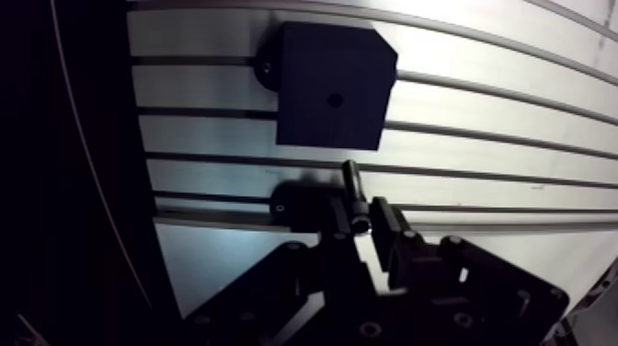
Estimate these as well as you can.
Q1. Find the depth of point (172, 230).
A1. 378 mm

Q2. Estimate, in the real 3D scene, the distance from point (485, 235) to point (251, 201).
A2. 291 mm

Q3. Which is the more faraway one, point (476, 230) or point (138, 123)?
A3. Point (476, 230)

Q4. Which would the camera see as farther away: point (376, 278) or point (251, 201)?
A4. Point (376, 278)

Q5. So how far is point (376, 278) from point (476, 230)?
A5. 145 mm

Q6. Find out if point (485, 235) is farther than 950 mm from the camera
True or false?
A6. False

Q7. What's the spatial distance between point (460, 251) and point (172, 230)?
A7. 327 mm

